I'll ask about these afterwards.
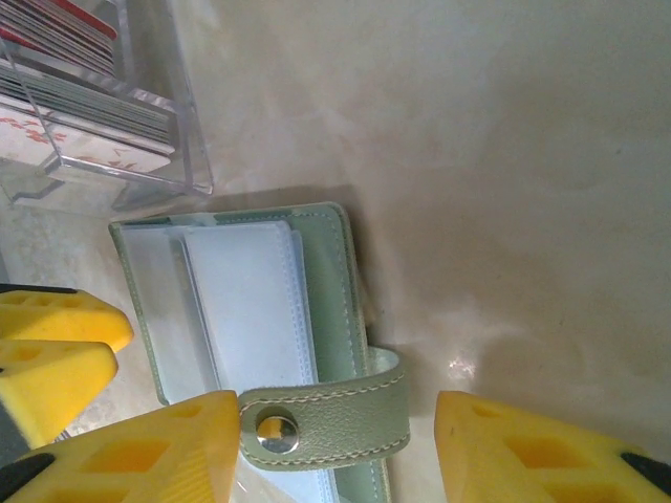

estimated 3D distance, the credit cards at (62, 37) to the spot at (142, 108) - 28 millimeters
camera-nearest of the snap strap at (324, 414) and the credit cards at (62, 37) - the snap strap
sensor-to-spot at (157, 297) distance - 184 millimeters
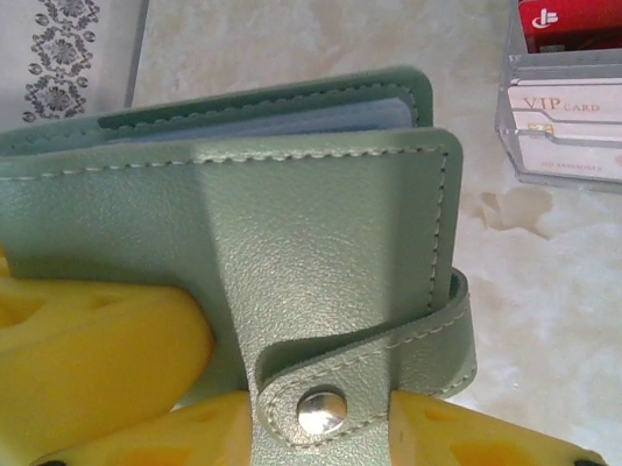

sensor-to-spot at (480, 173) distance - 269 millimeters
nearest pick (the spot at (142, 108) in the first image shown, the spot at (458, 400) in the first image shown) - the spot at (458, 400) in the first image shown
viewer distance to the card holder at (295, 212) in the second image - 73 millimeters
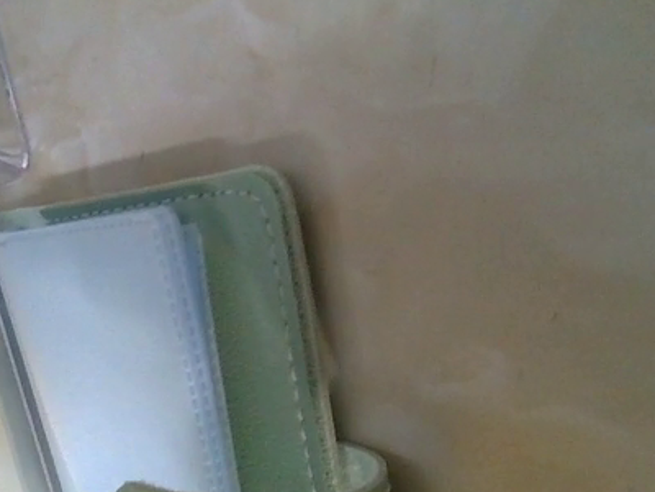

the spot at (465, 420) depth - 79 millimeters
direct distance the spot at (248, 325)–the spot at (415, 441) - 27 millimeters
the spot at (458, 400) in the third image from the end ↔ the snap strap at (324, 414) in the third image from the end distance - 29 millimeters
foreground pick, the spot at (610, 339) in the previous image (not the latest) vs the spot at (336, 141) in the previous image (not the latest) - the spot at (336, 141) in the previous image (not the latest)
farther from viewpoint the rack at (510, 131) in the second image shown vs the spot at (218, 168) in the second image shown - the rack at (510, 131) in the second image shown
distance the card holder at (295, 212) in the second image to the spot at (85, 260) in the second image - 35 millimeters
